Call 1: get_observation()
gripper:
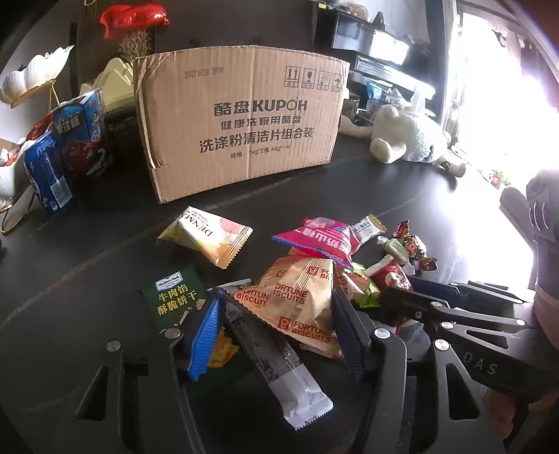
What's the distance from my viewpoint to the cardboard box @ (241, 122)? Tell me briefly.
About 18.0 centimetres from the camera.
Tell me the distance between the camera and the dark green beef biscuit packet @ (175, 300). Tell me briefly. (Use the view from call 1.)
12.8 centimetres or so.
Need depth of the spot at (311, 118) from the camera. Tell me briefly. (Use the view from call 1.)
21.4 centimetres from the camera.
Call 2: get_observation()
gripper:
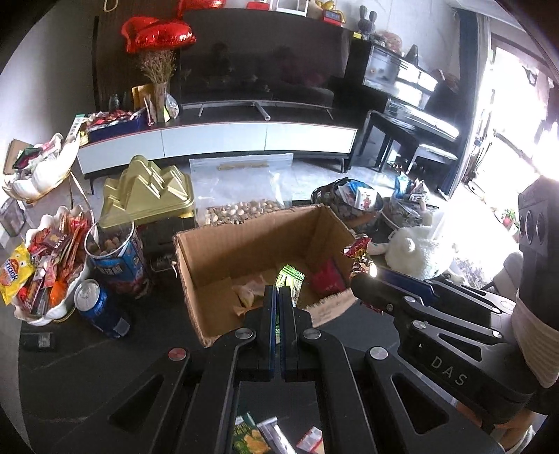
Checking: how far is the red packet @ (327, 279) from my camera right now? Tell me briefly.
About 34.9 centimetres from the camera.
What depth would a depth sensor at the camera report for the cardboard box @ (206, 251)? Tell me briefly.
30.3 centimetres.
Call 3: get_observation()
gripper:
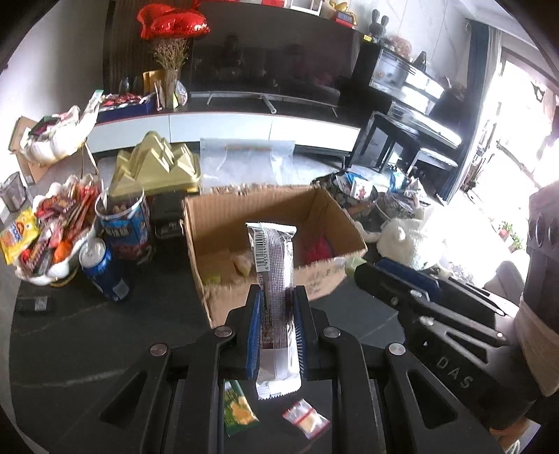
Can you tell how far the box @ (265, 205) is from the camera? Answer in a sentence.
The camera is 35.4 centimetres from the box @ (265, 205).
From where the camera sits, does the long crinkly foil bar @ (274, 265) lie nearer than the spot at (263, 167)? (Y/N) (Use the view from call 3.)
Y
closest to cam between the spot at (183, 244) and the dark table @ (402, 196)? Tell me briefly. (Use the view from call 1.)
Should be the spot at (183, 244).
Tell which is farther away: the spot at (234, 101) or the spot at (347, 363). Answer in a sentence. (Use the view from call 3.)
It's the spot at (234, 101).
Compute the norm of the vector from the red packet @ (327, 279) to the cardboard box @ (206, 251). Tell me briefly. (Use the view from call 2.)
Estimated: 19.9 centimetres.
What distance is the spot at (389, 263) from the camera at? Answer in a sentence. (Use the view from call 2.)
It's 45.4 centimetres away.
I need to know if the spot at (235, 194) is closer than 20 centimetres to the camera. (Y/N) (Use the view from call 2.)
N
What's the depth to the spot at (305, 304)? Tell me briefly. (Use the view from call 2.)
Estimated at 36.6 centimetres.
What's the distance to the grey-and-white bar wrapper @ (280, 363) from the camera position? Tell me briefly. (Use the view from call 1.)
10.6 centimetres, roughly.
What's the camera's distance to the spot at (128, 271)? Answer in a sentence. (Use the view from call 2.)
The camera is 27.5 centimetres from the spot at (128, 271).
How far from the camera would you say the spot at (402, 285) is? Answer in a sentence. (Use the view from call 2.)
The depth is 13.5 centimetres.
